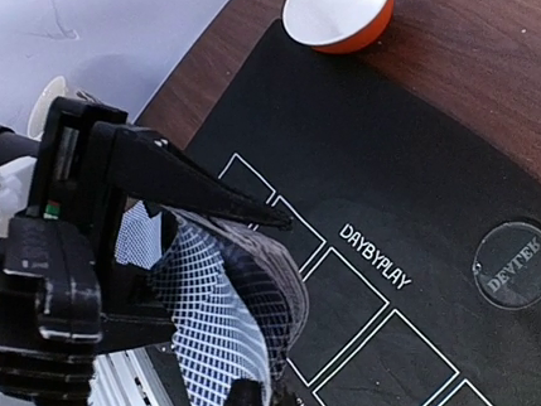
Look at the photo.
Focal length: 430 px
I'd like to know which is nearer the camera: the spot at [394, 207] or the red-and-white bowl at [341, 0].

The spot at [394, 207]

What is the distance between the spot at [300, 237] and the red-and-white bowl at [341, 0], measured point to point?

About 10 inches

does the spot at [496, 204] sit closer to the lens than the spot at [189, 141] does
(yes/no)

Yes

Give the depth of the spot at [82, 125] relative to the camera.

About 6 inches

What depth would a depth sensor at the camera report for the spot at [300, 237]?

About 15 inches

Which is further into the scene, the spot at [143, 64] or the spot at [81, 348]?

The spot at [143, 64]

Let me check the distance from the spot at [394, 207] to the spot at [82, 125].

About 10 inches

